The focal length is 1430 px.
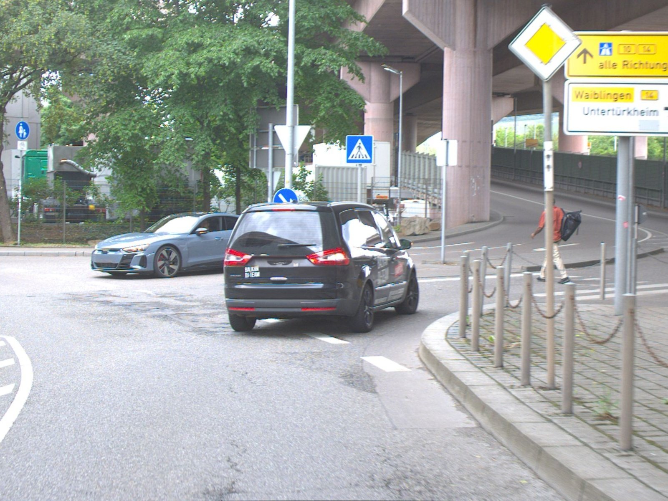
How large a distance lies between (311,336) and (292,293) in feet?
3.01

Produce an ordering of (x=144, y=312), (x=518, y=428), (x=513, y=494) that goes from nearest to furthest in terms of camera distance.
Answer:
(x=513, y=494) < (x=518, y=428) < (x=144, y=312)

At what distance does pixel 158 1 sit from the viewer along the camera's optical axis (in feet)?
153

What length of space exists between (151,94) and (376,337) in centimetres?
3010

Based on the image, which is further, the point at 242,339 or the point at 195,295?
the point at 195,295

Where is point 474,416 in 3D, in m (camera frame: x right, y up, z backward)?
(1.11, -1.30, -11.33)

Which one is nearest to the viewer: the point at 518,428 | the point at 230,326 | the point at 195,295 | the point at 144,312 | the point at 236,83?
the point at 518,428

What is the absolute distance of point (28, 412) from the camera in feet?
37.9

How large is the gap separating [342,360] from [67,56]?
31.6 meters

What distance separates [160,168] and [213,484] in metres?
39.6

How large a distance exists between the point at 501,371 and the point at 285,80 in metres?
35.8

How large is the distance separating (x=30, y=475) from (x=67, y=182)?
45.7 m

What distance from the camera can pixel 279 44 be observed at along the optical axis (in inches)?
1736

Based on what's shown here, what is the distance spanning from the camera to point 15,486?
8.50 m

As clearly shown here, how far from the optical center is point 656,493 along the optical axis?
24.3 ft

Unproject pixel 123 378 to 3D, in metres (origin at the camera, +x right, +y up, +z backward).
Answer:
(-2.06, -1.25, -14.02)

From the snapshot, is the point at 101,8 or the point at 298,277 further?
the point at 101,8

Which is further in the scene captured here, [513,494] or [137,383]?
[137,383]

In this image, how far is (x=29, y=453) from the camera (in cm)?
965

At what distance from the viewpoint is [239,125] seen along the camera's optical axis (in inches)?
1869

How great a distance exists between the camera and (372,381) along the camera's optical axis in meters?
13.7

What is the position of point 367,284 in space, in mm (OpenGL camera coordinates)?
(422, -422, -17856)

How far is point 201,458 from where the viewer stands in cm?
941
